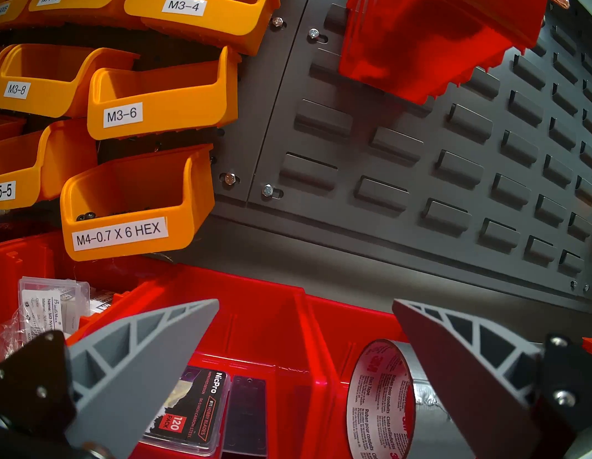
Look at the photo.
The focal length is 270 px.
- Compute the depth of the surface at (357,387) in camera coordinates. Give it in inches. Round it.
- Roughly 8 inches.
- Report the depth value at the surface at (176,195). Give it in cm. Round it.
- 22 centimeters, roughly.
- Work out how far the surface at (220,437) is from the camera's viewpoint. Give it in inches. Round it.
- Close to 5 inches.
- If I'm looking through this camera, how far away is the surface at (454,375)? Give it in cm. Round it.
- Maybe 7 centimeters.
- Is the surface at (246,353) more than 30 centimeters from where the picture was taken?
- No
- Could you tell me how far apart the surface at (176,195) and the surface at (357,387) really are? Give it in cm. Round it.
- approx 21 centimeters
